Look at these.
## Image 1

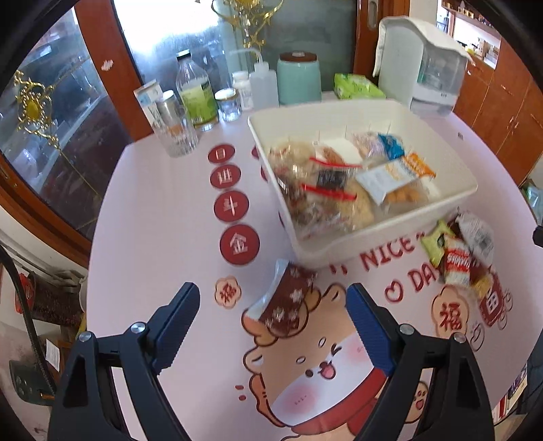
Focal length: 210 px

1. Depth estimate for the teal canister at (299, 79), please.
37.7 centimetres
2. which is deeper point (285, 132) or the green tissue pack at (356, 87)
the green tissue pack at (356, 87)
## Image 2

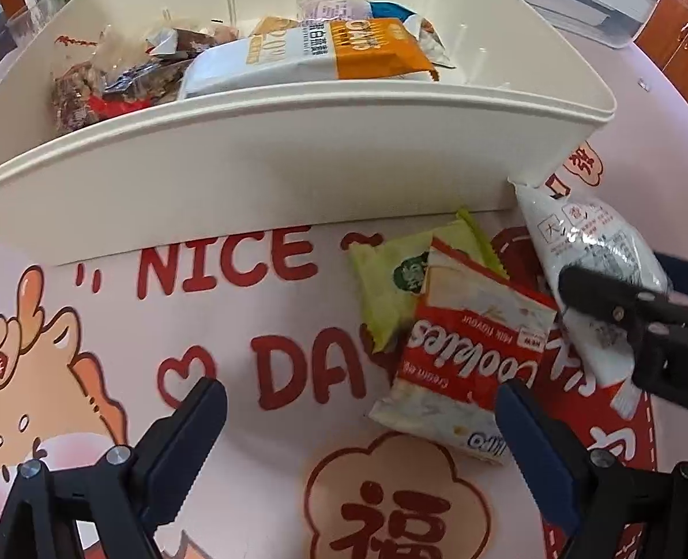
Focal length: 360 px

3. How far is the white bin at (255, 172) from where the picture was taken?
12.1 centimetres
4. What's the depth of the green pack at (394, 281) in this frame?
14.4 centimetres
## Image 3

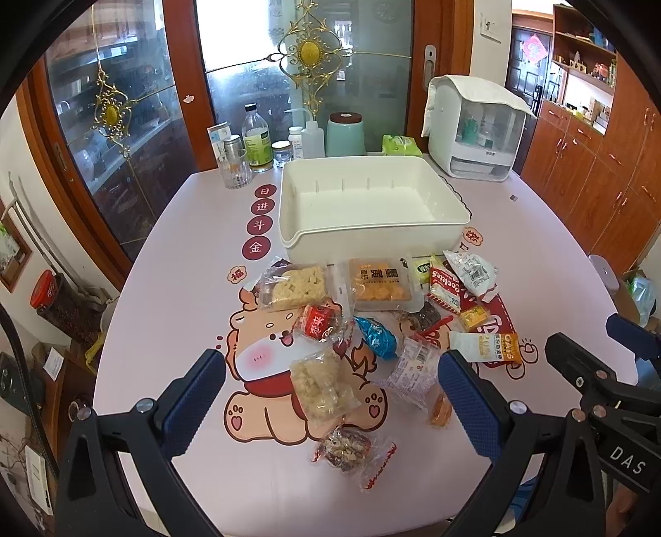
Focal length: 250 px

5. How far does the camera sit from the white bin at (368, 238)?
37.6 centimetres
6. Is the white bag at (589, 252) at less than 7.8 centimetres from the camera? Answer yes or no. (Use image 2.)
no
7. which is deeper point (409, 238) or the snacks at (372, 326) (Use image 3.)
point (409, 238)
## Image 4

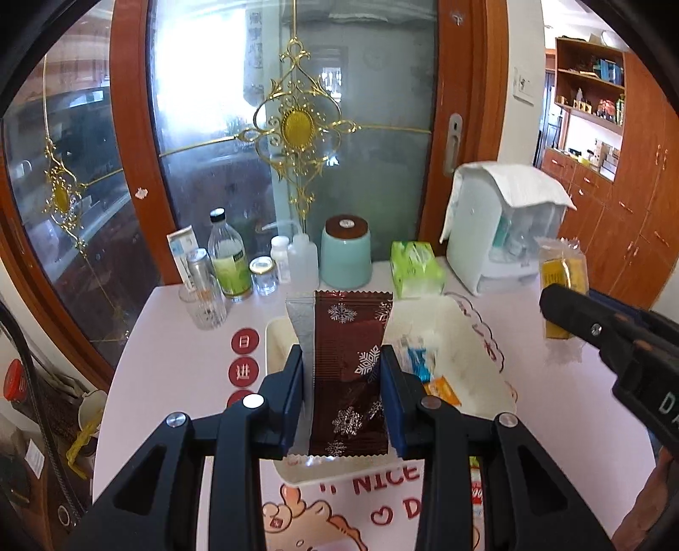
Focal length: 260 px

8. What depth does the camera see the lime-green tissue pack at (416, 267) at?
51.8 centimetres
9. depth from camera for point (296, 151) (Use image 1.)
31.7 centimetres
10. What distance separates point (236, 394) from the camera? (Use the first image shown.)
18.5 centimetres
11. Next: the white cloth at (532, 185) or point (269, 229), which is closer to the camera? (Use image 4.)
the white cloth at (532, 185)
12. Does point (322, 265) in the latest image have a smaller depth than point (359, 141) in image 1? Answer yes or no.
no
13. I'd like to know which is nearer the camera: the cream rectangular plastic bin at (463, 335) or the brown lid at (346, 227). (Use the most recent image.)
the cream rectangular plastic bin
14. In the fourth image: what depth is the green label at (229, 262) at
47.2 centimetres
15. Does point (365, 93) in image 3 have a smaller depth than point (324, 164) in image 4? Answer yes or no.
no
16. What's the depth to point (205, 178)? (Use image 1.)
35.0 centimetres
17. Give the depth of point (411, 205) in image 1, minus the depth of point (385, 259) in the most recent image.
-44.9 centimetres
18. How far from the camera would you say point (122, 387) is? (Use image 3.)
28.3 centimetres
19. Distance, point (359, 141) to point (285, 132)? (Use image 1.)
13.6 centimetres
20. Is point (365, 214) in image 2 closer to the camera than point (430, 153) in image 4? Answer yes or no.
yes
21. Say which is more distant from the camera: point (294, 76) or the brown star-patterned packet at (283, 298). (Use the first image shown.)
point (294, 76)
